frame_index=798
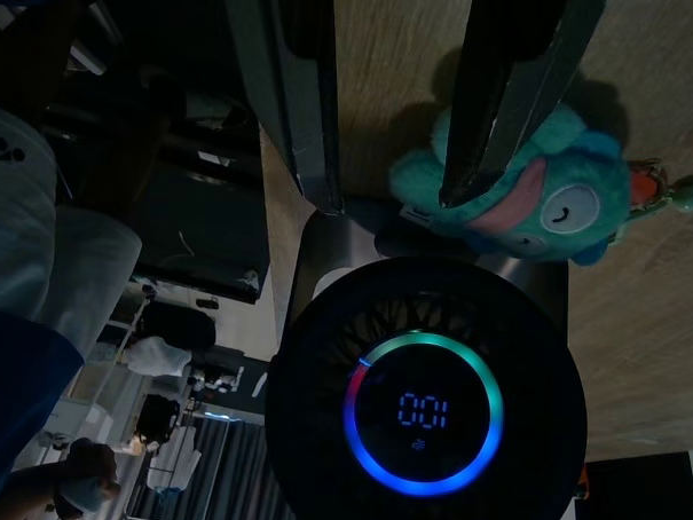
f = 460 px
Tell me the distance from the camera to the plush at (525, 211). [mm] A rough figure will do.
194 millimeters
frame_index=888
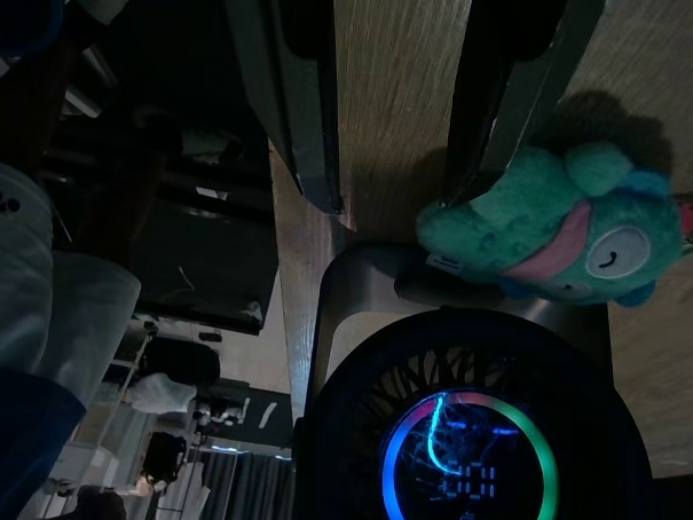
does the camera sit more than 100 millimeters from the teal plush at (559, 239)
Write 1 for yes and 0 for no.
1
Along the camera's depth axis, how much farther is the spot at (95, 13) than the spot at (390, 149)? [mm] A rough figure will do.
660 millimeters
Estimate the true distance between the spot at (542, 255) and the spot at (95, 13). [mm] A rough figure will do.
990 millimeters
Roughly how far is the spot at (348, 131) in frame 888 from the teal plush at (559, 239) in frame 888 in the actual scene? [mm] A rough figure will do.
97 millimeters
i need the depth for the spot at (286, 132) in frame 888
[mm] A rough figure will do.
76 millimeters
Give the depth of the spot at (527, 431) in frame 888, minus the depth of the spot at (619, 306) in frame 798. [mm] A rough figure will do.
-188 millimeters
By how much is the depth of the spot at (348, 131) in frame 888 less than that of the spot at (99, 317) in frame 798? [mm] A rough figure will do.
592 millimeters
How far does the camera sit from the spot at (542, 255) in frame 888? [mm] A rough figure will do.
184 millimeters
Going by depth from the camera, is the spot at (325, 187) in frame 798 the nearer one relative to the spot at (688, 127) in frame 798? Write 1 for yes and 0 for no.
1
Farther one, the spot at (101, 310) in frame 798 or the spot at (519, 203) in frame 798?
The spot at (101, 310) in frame 798
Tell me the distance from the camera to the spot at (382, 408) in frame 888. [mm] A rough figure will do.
176 millimeters
